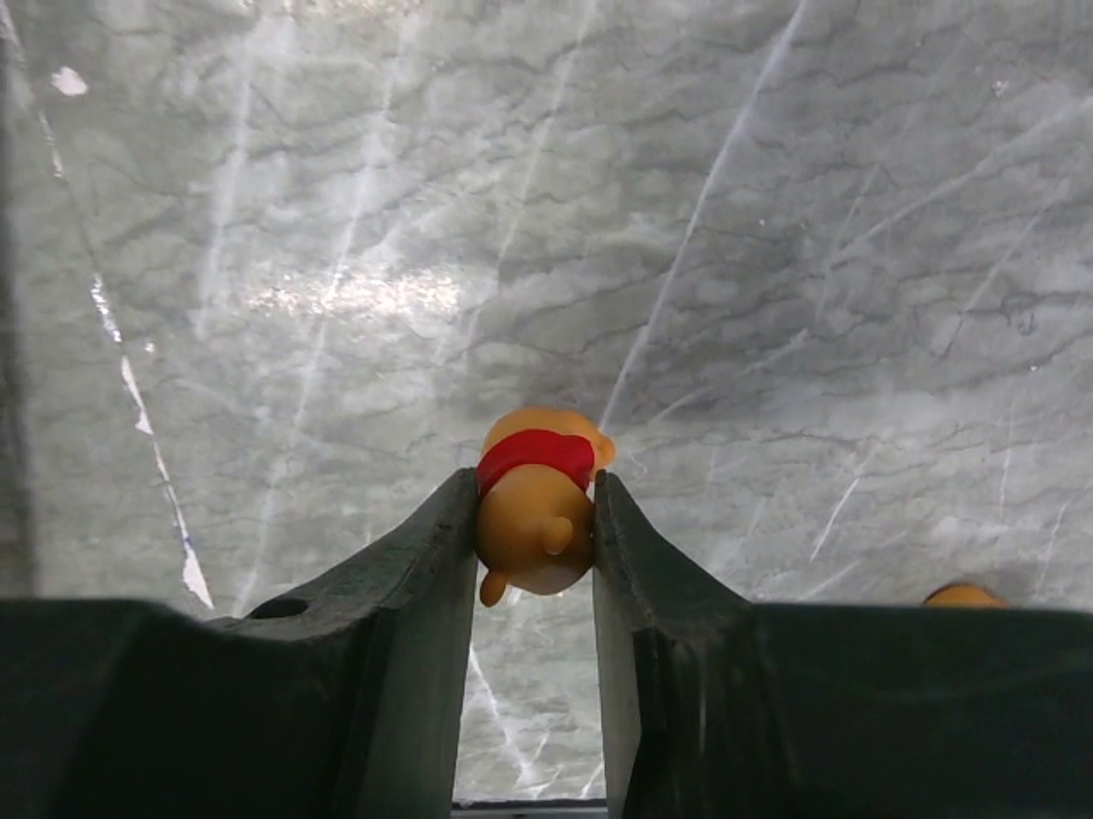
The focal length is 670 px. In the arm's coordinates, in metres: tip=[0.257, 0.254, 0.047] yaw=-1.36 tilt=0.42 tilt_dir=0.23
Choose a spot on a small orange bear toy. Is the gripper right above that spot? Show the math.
Small orange bear toy: pixel (543, 453)
Going straight down, the gripper lands at: (535, 488)
Offset right in the image ≈ 0.002 m
Offset up in the image ≈ 0.010 m
Image right, in the arm's axes = (cos(yaw), sin(yaw)) = (cos(-1.36), sin(-1.36)) = (0.209, -0.978)
Image up, in the arm's axes = (-sin(yaw), cos(yaw)) = (0.978, 0.209)
Move = offset right × image right + offset up × image up = 0.002 × (0.209, -0.978) + 0.010 × (0.978, 0.209) = (0.010, 0.000) m
New position = tip + move = (0.257, 0.254) + (0.010, 0.000) = (0.267, 0.254) m
Distance to move = √(0.010² + 0.000²) = 0.010 m
Lined up (within 0.02 m)? 0.010 < 0.02, so yes
